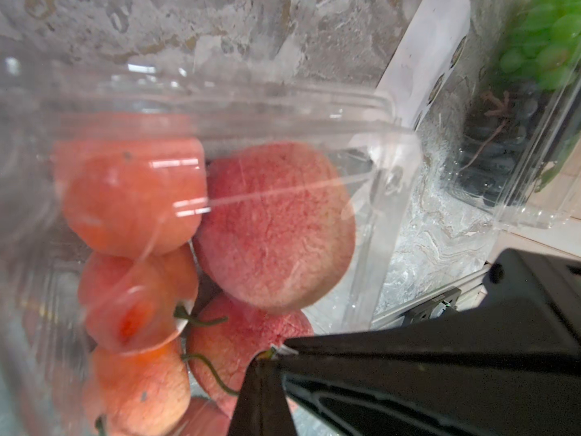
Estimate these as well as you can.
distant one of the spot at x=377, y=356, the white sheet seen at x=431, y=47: the white sheet seen at x=431, y=47
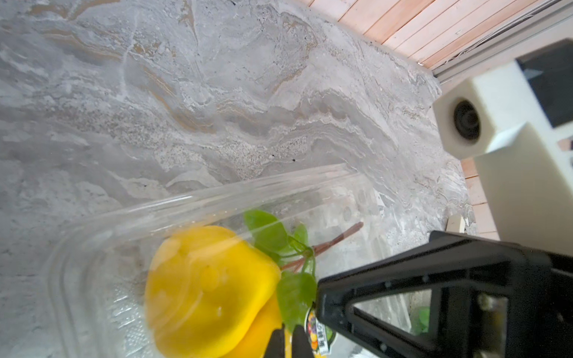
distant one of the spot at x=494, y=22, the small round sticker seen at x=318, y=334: the spot at x=494, y=22
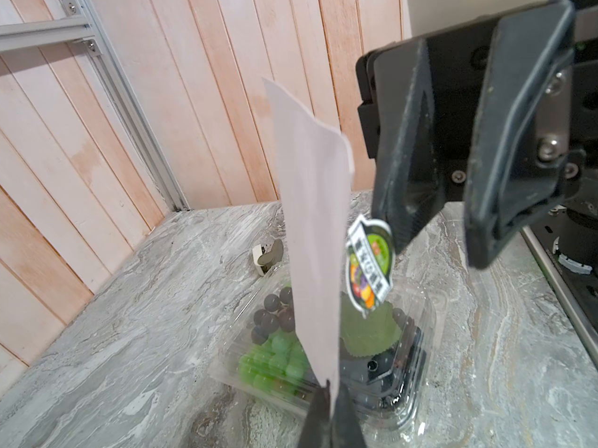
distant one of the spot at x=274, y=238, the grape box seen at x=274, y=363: the spot at x=274, y=238
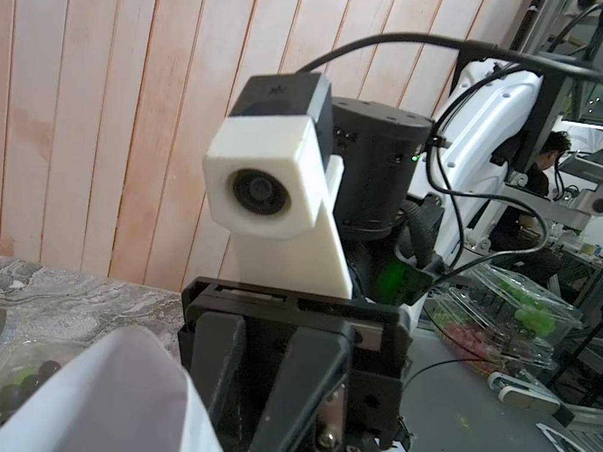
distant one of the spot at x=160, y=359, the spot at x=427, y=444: the spot at x=427, y=444
